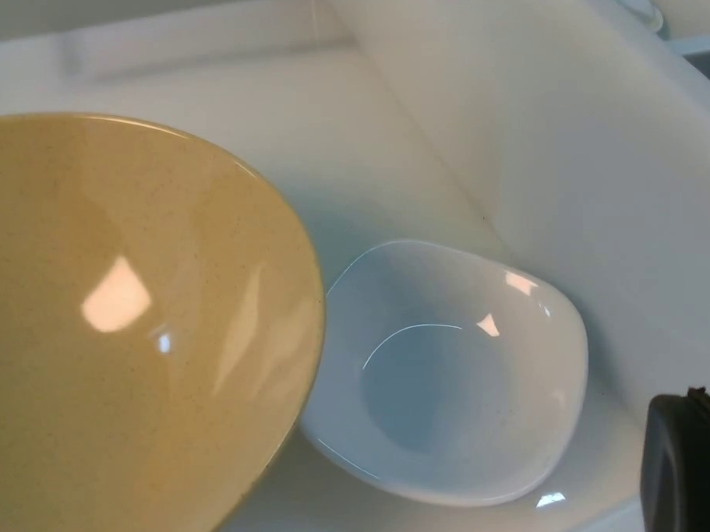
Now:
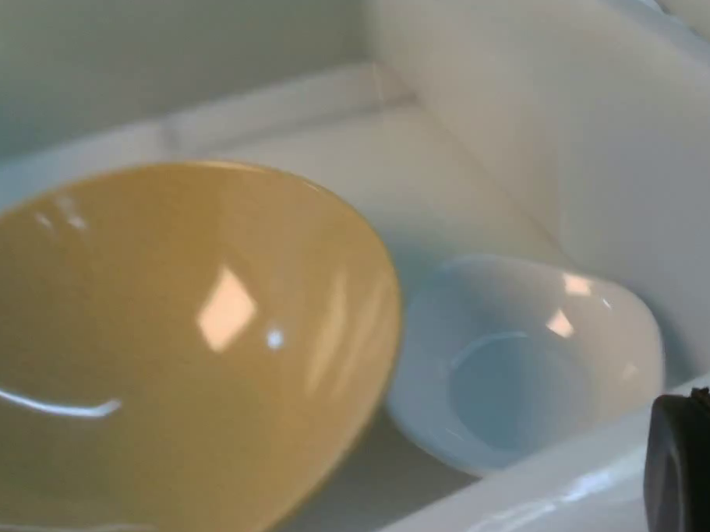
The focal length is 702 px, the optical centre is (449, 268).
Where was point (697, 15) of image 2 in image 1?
out of view
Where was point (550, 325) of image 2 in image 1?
[478, 321]
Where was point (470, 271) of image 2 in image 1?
[398, 257]
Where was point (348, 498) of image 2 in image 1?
[247, 503]
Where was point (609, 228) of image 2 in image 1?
[548, 227]
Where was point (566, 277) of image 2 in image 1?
[499, 273]
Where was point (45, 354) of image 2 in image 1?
out of view
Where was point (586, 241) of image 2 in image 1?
[523, 234]
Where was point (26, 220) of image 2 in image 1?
out of view
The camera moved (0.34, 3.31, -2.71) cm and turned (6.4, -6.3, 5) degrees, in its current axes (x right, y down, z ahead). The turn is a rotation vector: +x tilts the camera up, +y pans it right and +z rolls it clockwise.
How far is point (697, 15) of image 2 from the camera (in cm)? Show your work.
In image 1: out of view, so can't triangulate
Depth ≈ 57.9 cm
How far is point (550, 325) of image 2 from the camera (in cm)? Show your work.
In image 1: (478, 321)
Lens distortion: small
Without the rotation = (478, 321) rotated by (-6.4, 6.3, -5) degrees = (565, 396)
Disparity in y = 396 - 325 = 71 px
Pixels from centre = 396 - 268 = 128 px
Depth = (focal length * move down - pixels from centre * move ahead) / disparity = (702 * 3.31 - 128 * (-2.71)) / 71 = (2323.62 - (-346.88)) / 71 = 2670.5 / 71 = 37.6 cm
